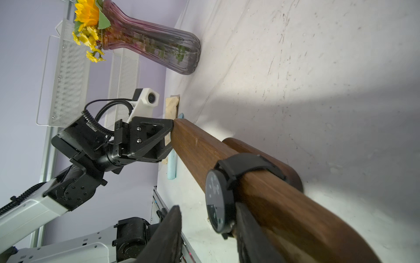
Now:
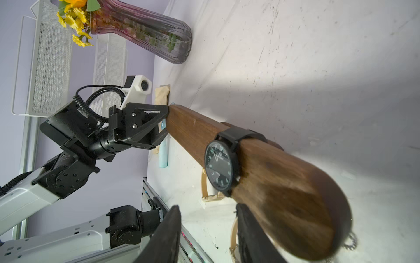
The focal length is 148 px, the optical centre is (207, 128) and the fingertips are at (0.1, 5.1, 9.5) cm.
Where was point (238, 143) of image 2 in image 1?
[238, 178]
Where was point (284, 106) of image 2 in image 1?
[297, 124]
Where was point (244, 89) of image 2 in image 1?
[253, 102]
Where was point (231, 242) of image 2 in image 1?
out of view
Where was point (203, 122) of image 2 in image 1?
[205, 143]
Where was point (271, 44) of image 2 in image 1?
[281, 54]
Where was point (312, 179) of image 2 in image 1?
[337, 245]
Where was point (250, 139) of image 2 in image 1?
[256, 172]
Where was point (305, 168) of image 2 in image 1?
[327, 223]
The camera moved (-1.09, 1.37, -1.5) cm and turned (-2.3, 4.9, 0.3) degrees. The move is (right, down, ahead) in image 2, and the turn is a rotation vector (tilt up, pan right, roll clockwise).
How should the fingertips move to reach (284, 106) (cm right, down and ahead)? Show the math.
Match in image 1: (297, 124)
Lens distortion: small, but non-square pixels can throw off triangulation
Estimated depth ≈ 17.9 cm
Right of the camera ≈ 9.3 cm
Down from the camera ≈ -2.5 cm
Offset = (right, down, depth) - fingertips = (9.3, -2.5, 17.9) - (0.1, 5.1, 9.5) = (9.2, -7.6, 8.4) cm
Between the fingers? no
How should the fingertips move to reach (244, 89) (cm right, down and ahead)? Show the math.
Match in image 1: (253, 102)
Lens distortion: small
Without the rotation = (253, 102) rotated by (2.3, -4.9, -0.3) degrees = (240, 96)
Shift in y = 96 - 89 = 7 px, too small to triangulate
Estimated depth ≈ 23.2 cm
Right of the camera ≈ 5.9 cm
Down from the camera ≈ -5.7 cm
Offset = (right, down, depth) - fingertips = (5.9, -5.7, 23.2) - (0.1, 5.1, 9.5) = (5.8, -10.8, 13.7) cm
Between the fingers? no
